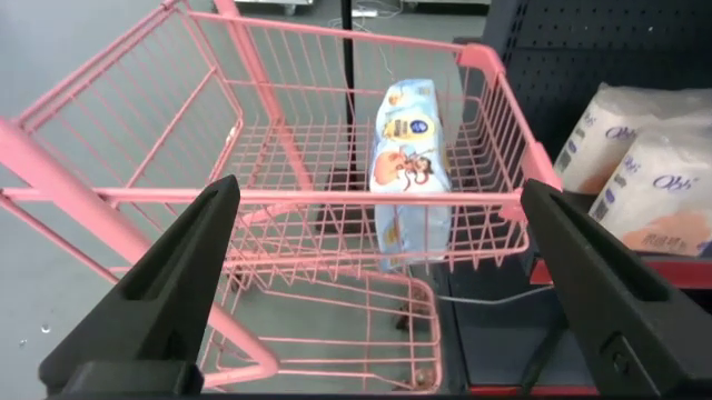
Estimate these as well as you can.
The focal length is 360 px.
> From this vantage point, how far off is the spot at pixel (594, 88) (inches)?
24.7
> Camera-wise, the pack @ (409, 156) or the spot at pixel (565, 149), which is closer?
pack @ (409, 156)
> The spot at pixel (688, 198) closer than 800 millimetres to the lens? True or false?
true
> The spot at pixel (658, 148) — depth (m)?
0.429
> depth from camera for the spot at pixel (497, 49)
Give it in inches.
23.7
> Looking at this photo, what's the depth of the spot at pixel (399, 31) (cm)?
208.0
